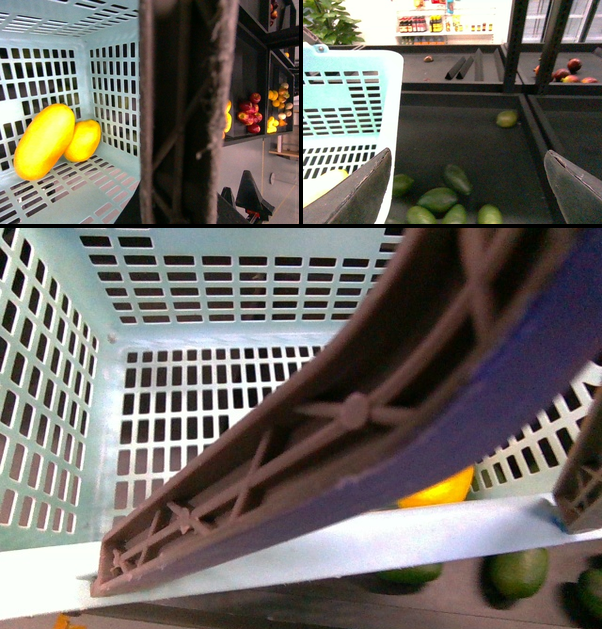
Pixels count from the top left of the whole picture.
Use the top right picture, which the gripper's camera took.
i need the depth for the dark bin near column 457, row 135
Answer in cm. 71.1 centimetres
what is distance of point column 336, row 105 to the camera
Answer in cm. 35.4 centimetres
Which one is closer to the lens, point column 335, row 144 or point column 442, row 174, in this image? Point column 335, row 144
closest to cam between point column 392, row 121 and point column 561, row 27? Point column 392, row 121
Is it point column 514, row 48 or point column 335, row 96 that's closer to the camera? Point column 335, row 96
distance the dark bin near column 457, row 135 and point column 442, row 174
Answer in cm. 21.1 centimetres
